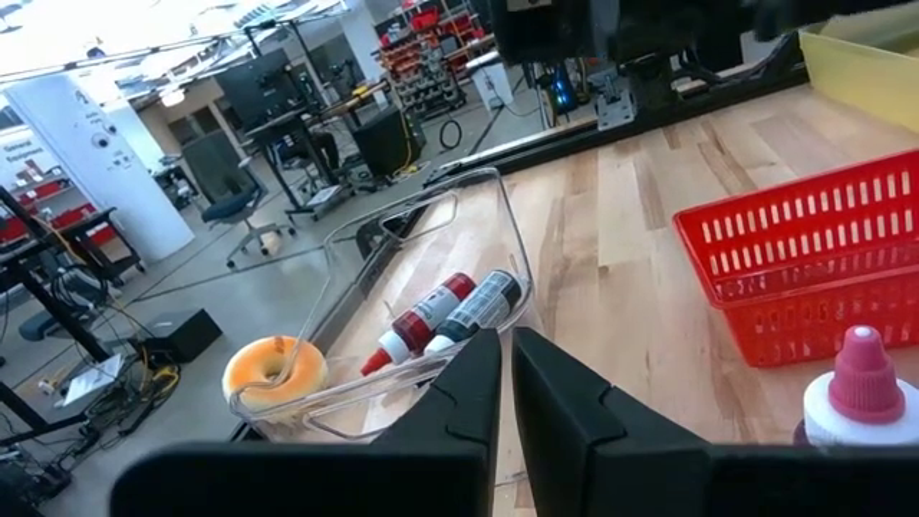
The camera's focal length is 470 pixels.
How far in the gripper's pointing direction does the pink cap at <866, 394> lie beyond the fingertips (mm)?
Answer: About 13 millimetres.
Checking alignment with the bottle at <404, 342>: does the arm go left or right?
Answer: Left.
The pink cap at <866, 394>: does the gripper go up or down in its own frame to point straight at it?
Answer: Down.
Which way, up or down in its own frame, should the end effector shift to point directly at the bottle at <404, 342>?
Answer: Down.
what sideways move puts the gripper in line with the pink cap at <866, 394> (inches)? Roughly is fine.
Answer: Right 4 inches.
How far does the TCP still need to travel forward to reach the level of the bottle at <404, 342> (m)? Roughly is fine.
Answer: About 0.23 metres.
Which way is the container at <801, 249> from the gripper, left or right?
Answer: Right.
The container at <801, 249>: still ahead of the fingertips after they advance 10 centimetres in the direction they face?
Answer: Yep.
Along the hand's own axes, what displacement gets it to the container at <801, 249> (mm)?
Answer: Right 215 millimetres / down 41 millimetres / forward 196 millimetres.
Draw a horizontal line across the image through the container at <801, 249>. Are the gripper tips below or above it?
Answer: Below.
